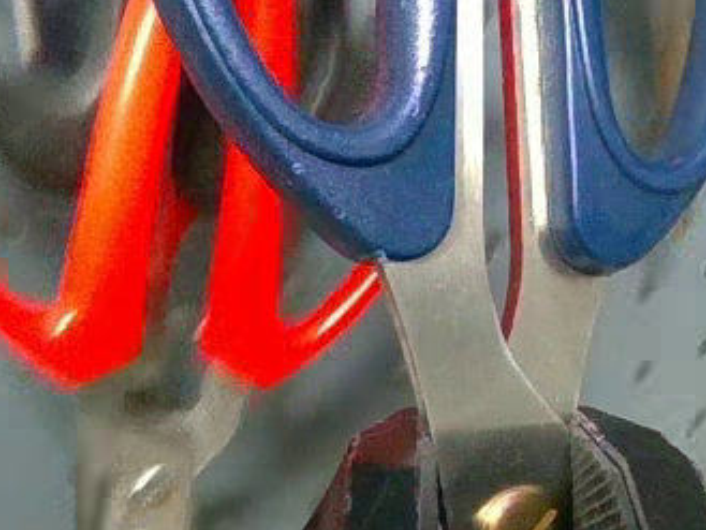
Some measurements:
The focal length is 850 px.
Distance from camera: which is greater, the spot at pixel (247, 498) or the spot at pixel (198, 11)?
The spot at pixel (247, 498).
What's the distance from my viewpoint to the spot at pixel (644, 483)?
About 77 mm.
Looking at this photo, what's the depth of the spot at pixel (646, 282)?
About 212 mm.
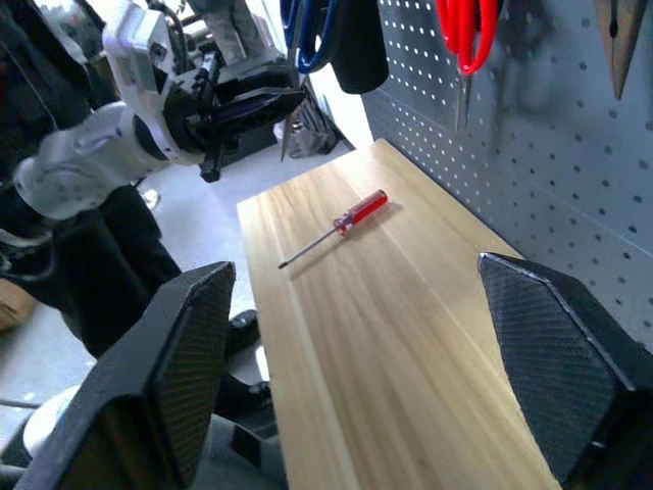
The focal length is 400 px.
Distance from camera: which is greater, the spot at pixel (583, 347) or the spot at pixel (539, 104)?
The spot at pixel (539, 104).
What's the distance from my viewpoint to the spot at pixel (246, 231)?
About 655 mm.
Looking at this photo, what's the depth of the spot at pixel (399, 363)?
About 373 mm.
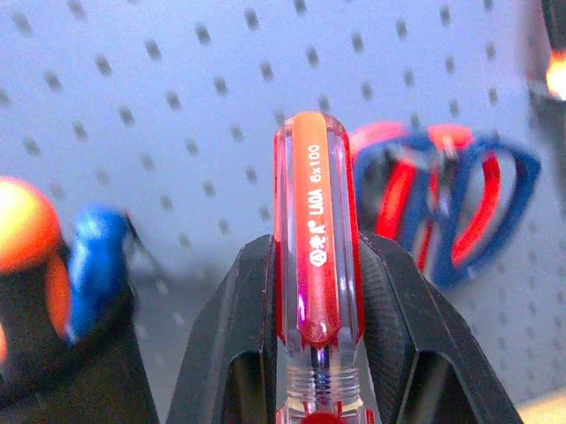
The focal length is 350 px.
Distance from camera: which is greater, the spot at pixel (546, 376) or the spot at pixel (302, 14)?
The spot at pixel (546, 376).
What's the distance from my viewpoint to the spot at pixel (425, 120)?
About 220 mm.
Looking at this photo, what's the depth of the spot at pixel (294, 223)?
About 85 mm.
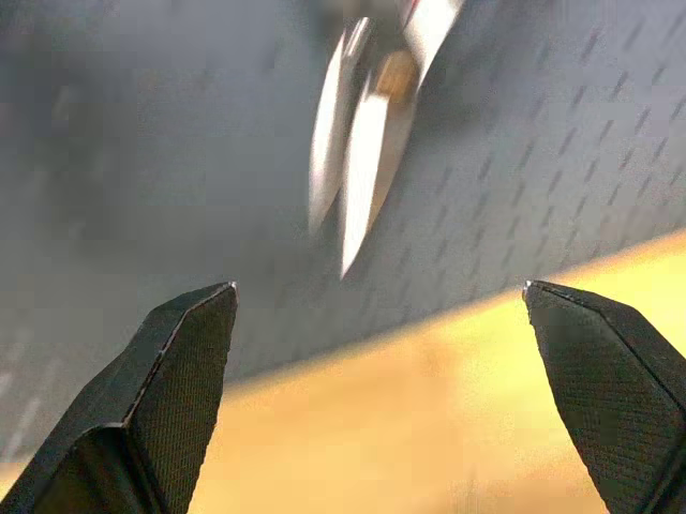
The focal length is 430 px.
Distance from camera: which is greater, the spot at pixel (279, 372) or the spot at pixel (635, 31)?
The spot at pixel (279, 372).
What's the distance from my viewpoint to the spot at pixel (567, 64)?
About 191 mm.
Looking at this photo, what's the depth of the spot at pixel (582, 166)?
About 233 mm.
